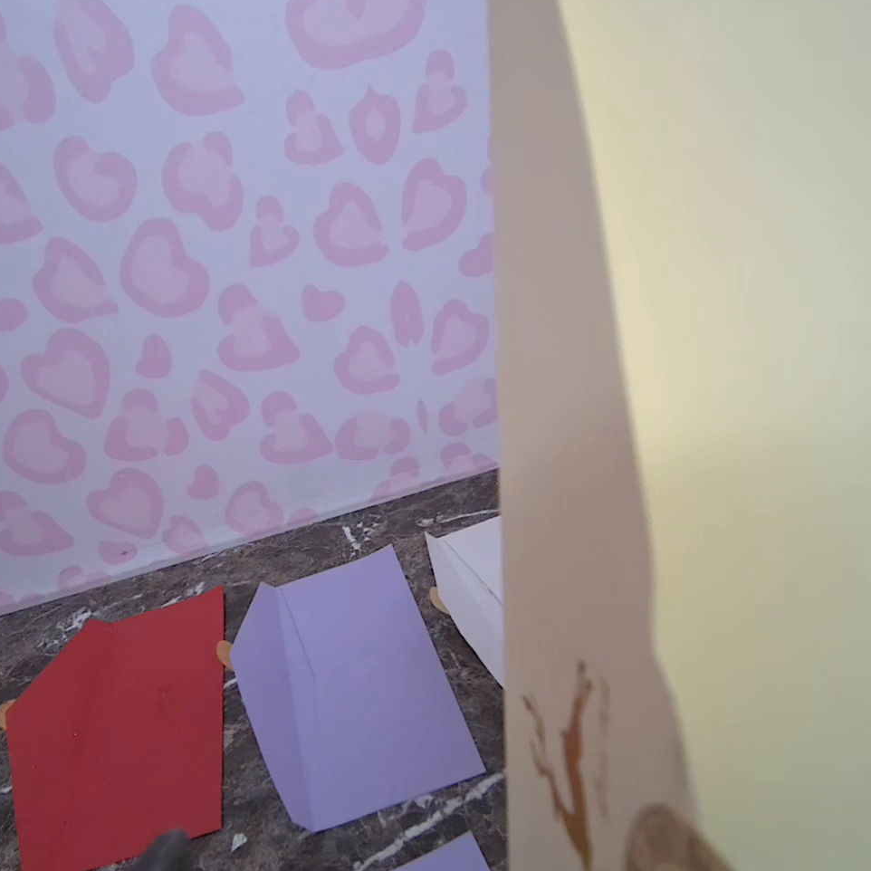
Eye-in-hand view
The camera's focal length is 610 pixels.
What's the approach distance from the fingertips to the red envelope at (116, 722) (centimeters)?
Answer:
28.5
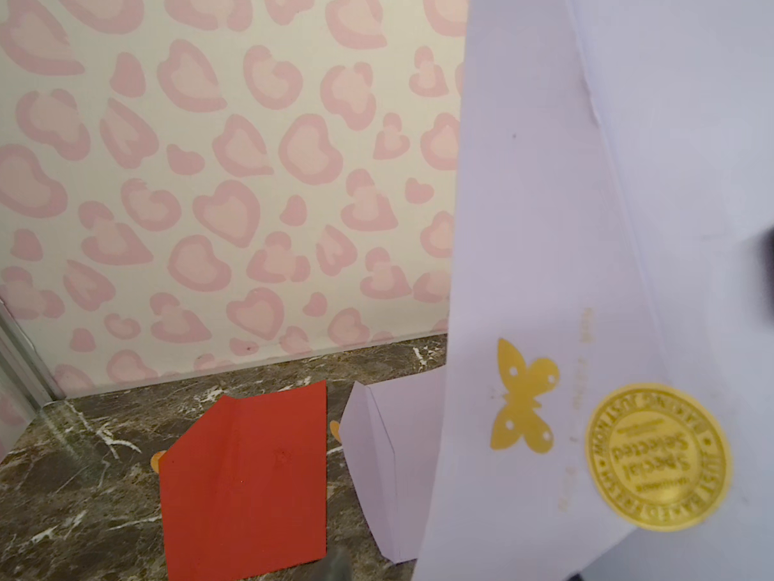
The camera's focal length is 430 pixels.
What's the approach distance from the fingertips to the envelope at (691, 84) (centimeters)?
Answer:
2.8
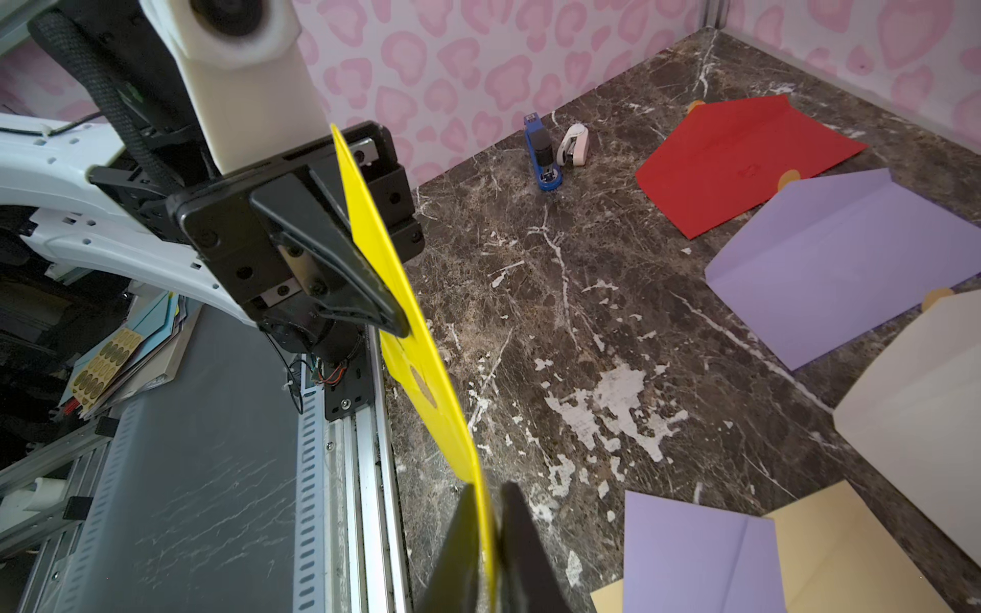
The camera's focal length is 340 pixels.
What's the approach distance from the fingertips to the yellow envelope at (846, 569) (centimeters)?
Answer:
8.4
